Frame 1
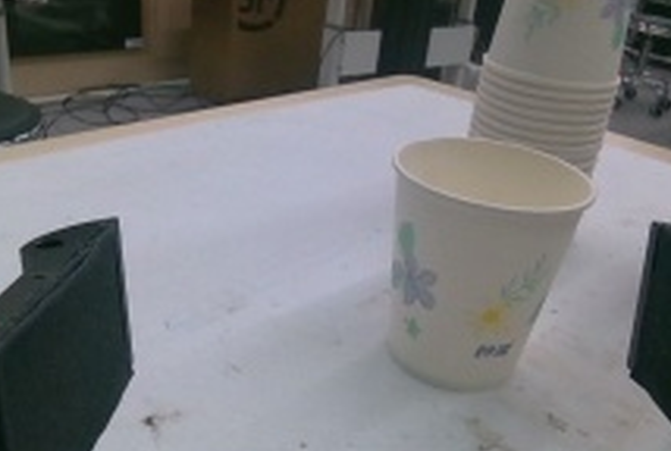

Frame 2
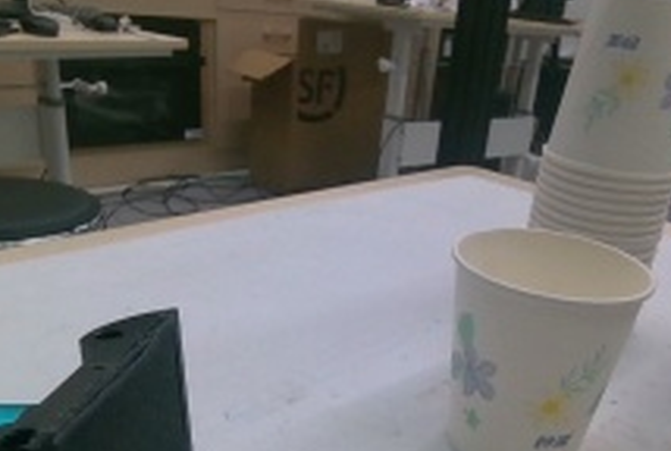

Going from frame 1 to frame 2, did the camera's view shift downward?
no
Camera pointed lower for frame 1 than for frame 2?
yes
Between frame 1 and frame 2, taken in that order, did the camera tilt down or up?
up
